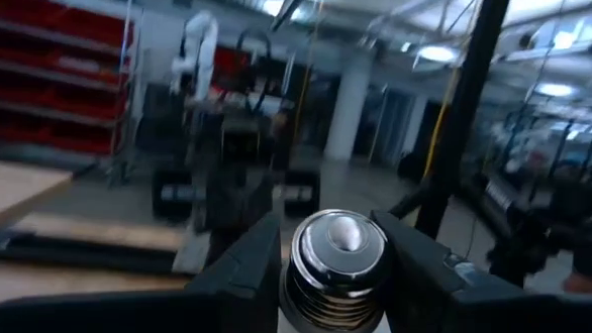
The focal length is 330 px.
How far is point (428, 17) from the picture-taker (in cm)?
431.2

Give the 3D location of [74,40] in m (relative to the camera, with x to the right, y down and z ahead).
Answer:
(-1.968, -1.117, 2.903)

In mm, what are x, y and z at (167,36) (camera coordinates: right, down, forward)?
(-1448, -1460, 3685)

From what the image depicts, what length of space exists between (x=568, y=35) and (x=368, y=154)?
2803 millimetres

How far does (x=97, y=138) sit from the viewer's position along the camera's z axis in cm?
312.0

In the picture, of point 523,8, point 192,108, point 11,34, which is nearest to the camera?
point 192,108

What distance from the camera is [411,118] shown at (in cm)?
519.7

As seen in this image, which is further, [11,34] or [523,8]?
[523,8]

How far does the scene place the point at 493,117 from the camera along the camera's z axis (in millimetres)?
4427

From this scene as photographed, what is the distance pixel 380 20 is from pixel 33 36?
4151 millimetres

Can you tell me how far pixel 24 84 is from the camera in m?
2.904

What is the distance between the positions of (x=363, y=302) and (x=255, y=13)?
4.972 m

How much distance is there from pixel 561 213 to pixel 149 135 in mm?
3436

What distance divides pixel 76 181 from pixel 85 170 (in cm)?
13.7

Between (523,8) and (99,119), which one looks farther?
(523,8)

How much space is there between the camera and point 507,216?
67.5cm

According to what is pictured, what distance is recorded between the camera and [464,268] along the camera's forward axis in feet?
0.219

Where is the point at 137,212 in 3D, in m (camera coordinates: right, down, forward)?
(-1.335, 0.389, 2.763)

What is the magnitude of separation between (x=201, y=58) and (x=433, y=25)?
341.2 centimetres

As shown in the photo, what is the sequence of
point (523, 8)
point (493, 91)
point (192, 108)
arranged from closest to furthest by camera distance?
point (192, 108)
point (523, 8)
point (493, 91)

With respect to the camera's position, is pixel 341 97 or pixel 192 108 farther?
pixel 341 97

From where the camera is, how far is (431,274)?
6.5cm

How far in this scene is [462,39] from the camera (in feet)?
14.068
